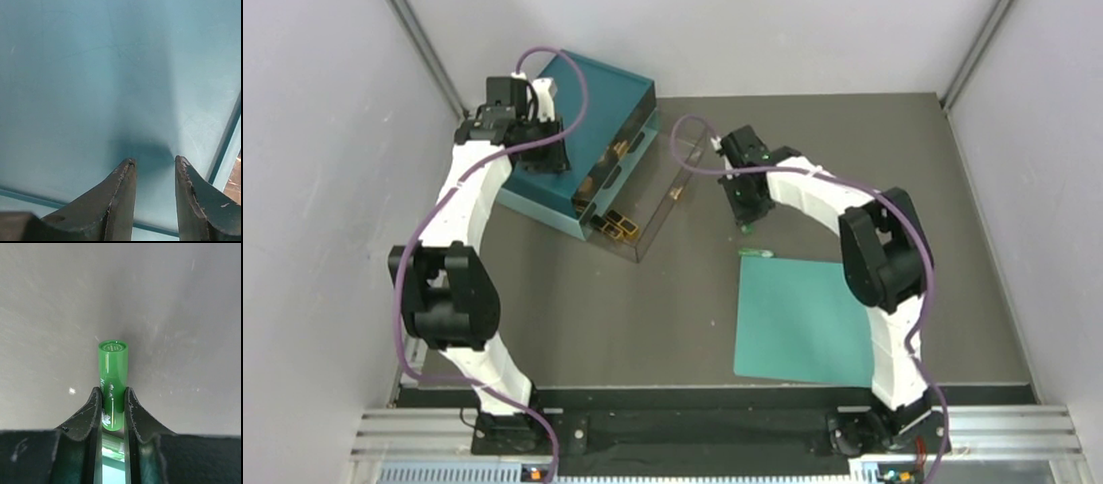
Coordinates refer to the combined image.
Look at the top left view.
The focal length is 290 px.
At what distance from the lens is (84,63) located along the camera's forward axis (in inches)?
5.50

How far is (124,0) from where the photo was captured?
0.444 feet

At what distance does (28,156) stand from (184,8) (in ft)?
0.341

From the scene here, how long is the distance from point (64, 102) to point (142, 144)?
0.044 m

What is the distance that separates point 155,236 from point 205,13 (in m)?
0.119

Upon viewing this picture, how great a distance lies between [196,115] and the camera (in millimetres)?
148

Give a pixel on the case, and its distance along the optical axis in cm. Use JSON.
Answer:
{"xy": [74, 60], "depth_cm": 13.9}

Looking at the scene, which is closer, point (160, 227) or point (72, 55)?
point (72, 55)

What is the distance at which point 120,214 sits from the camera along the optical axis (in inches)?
3.52

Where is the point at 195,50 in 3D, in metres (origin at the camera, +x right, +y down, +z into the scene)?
(0.037, -0.035, 0.142)

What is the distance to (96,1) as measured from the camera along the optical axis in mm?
135

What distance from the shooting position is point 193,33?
14.0 cm

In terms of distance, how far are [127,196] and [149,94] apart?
55 mm

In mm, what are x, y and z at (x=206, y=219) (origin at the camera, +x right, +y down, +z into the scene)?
(22, 25, 71)

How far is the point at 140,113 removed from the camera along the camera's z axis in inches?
5.76

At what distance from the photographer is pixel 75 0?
0.134 m
